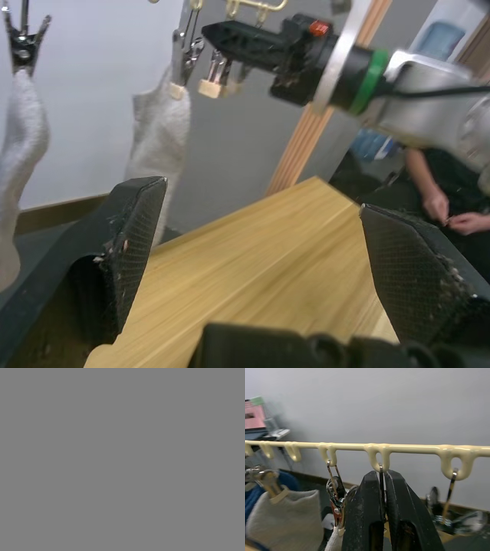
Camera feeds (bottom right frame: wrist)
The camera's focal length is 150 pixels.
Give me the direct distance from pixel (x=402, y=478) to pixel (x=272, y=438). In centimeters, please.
101.2 cm
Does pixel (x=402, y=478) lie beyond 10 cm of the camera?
no
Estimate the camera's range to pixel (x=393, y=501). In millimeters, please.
70 mm
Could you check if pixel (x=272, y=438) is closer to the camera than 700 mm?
no
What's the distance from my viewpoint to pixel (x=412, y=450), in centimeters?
9.5 cm
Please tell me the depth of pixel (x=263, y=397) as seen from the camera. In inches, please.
38.2 in
